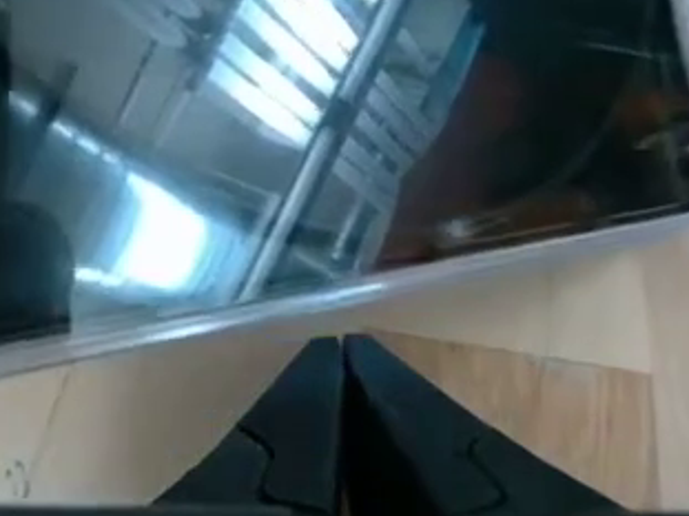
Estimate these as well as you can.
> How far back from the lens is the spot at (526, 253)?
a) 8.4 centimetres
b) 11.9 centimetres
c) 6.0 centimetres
b) 11.9 centimetres
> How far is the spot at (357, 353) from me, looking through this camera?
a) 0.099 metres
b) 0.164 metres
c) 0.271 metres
a) 0.099 metres
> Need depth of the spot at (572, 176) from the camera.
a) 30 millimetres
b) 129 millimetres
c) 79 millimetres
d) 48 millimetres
b) 129 millimetres
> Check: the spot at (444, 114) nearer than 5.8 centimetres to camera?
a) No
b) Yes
a) No
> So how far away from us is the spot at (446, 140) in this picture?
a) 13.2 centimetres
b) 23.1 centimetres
a) 13.2 centimetres
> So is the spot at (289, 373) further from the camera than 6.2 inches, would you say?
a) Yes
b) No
b) No
